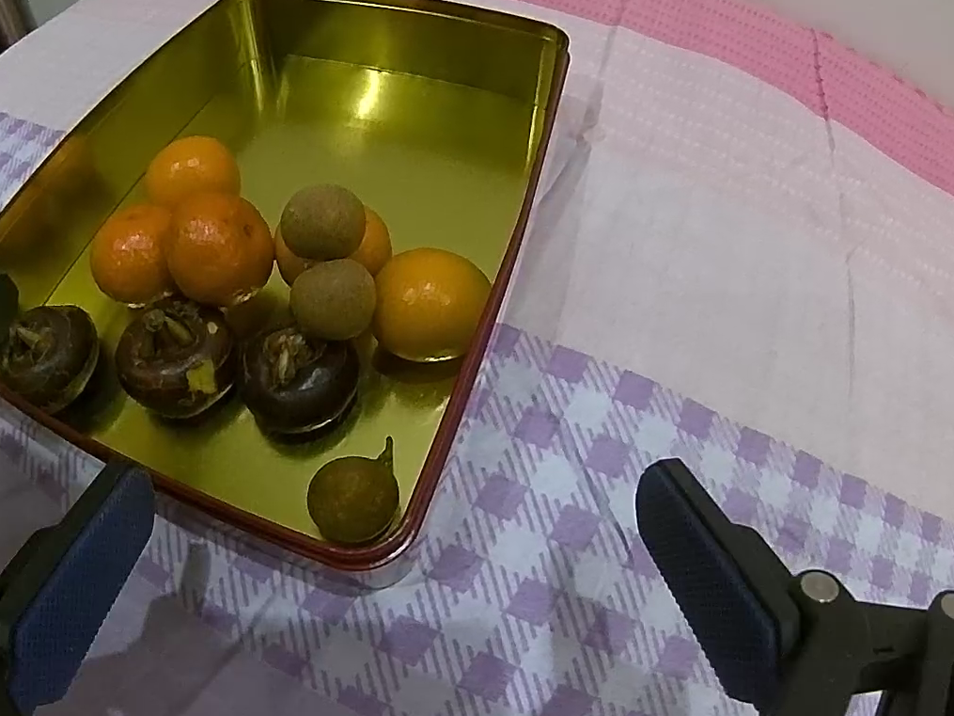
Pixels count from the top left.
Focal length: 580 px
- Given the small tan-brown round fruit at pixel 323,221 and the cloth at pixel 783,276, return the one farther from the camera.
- the cloth
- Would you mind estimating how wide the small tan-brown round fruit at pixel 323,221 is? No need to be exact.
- around 1 inch
